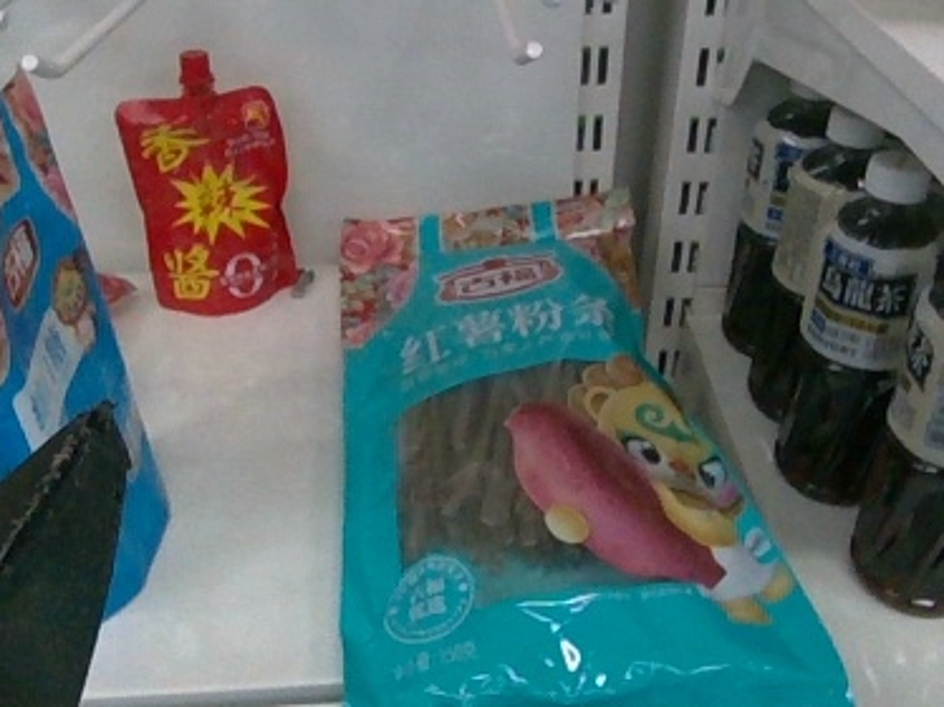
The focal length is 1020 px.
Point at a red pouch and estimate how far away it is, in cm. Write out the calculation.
Location: (205, 150)
Opposite edges: (136, 198), (286, 164)
Size in pixels = √((286 − 136)² + (198 − 164)²) = 154 px
True size ≈ 9.6 cm
Depth = focal length × true size ÷ size in pixels = 1020 × 9.6 ÷ 154 = 63.6 cm
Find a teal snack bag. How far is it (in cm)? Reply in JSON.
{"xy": [559, 554], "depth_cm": 43.6}
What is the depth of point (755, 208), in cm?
66.9
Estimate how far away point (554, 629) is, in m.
0.412
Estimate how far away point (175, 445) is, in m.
0.564
